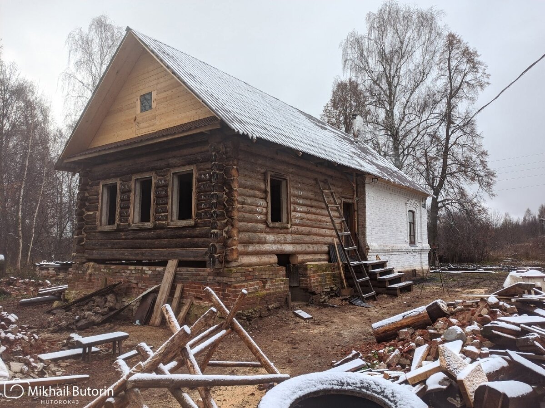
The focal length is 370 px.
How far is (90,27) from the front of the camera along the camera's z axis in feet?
63.8

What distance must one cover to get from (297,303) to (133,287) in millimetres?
4262

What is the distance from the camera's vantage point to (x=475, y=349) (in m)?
4.01

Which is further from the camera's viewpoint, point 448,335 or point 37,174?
point 37,174

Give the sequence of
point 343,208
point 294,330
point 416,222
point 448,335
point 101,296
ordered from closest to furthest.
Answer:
point 448,335 < point 294,330 < point 101,296 < point 343,208 < point 416,222

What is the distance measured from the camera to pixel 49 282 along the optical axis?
47.4ft

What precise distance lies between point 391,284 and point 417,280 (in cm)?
504

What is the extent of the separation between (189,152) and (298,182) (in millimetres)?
3144

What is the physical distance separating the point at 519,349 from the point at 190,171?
7.35m

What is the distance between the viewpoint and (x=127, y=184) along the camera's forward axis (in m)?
10.1

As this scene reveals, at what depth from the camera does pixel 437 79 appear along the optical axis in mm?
24071

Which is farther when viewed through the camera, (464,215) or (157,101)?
(464,215)

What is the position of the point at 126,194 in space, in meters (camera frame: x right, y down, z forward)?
(-4.03, -0.25, 10.10)

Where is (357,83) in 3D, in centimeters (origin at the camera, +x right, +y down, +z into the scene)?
(603, -863, 2615)

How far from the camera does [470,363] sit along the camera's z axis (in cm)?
390

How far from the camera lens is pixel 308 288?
32.2 feet

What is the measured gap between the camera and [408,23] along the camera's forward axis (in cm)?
2376

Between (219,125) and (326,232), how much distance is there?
16.7 feet

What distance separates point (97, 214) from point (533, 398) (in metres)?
10.7

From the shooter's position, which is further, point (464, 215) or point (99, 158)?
point (464, 215)

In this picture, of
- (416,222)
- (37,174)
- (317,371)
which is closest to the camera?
(317,371)

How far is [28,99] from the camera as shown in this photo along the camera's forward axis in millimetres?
20853

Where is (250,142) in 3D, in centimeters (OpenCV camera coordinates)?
(-51, -145, 863)
